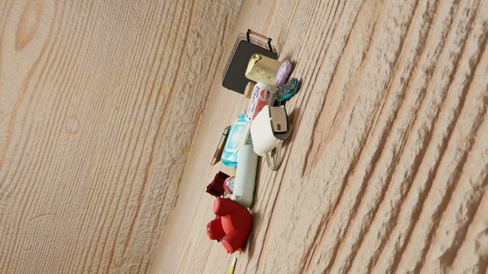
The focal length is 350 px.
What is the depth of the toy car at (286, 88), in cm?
104.8
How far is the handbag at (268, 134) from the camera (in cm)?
100.2
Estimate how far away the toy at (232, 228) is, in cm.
104.5
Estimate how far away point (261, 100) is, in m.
1.091
